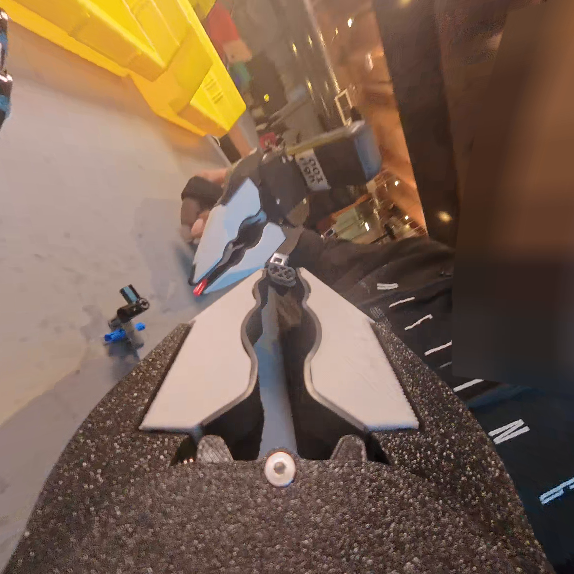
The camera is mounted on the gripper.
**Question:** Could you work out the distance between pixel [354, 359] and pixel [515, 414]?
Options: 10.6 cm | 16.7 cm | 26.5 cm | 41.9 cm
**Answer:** 26.5 cm

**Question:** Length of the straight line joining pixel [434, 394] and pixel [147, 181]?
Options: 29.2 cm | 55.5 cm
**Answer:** 29.2 cm

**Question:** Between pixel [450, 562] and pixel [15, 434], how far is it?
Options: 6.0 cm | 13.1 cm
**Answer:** 13.1 cm

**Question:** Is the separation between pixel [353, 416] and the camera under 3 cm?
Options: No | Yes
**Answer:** No

